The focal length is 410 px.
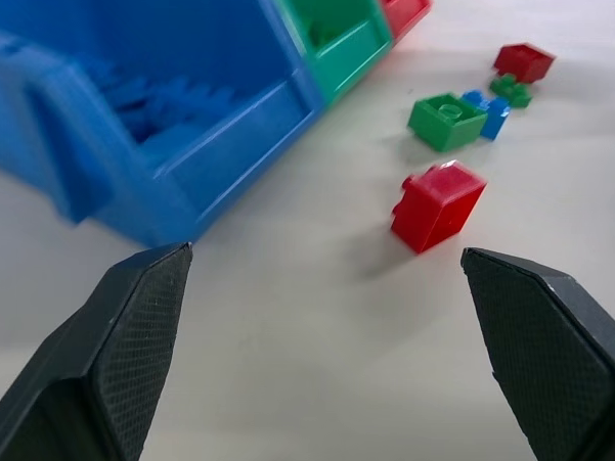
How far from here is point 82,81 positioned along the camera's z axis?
11.9 centimetres

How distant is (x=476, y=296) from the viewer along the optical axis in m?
0.097

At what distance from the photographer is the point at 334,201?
0.211 metres

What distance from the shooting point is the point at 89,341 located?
0.195ft

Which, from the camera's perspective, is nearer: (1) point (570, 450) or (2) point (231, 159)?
(1) point (570, 450)

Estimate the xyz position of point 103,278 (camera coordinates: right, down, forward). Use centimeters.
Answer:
(-3.8, 0.9, 7.4)

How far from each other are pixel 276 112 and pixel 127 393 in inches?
5.97

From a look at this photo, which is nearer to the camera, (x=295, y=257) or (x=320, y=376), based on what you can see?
(x=320, y=376)

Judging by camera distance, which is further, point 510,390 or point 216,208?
point 216,208

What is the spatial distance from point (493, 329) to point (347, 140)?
185 millimetres

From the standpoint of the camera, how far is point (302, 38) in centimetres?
20.4

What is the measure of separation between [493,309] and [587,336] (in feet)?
0.085

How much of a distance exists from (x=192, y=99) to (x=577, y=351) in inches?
8.45

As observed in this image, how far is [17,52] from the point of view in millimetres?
122

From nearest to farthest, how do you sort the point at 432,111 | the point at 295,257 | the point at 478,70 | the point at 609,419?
the point at 609,419, the point at 295,257, the point at 432,111, the point at 478,70

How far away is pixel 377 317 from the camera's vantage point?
163mm

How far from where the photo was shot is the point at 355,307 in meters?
0.166

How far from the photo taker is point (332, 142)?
0.252 m

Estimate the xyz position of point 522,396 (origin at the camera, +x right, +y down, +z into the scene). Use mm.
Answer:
(41, 31, 76)

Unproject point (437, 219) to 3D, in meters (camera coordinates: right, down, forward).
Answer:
(0.056, -0.005, 0.176)

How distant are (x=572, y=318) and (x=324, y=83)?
179mm

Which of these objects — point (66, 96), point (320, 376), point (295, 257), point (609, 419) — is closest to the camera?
point (609, 419)

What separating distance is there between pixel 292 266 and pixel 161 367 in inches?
4.02
